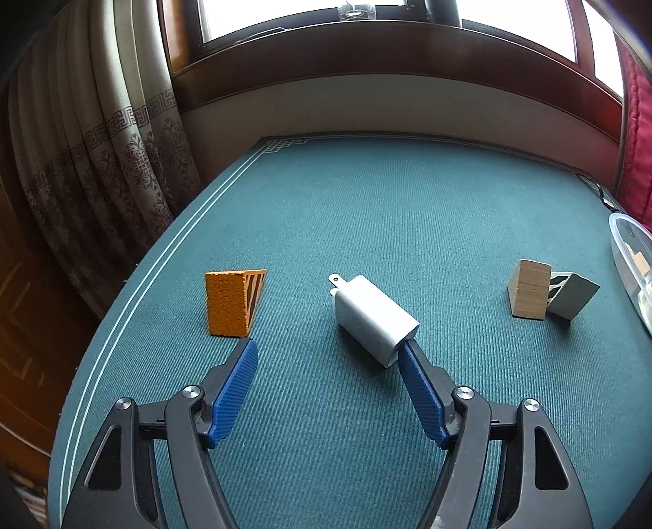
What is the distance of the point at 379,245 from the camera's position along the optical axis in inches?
7.60

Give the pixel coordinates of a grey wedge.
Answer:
(575, 294)

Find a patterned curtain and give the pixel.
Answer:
(102,162)

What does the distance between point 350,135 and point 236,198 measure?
0.250 meters

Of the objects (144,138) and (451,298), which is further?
(144,138)

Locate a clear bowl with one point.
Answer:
[628,260]

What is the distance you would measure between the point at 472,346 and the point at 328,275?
0.108 meters

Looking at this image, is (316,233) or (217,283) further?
(316,233)

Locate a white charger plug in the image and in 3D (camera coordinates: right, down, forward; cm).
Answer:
(373,318), at (2.2, 2.0, 11.5)

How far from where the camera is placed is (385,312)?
115mm

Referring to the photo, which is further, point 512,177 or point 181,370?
point 512,177

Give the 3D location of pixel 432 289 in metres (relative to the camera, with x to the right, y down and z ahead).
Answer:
(0.071, 0.009, 0.158)

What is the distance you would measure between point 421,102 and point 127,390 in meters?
0.553

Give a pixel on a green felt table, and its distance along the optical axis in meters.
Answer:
[366, 203], 0.237 meters

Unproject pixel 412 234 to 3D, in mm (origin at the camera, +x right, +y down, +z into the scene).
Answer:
(72, -34, 197)

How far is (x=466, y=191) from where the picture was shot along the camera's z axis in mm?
239

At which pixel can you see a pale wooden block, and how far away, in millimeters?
(529, 289), 127 millimeters

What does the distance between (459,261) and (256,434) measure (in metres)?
0.177

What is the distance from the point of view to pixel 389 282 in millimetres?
166

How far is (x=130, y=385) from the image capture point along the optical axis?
0.410 feet

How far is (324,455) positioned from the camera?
0.097 metres

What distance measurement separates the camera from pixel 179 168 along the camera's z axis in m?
0.482

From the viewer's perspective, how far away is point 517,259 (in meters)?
0.164
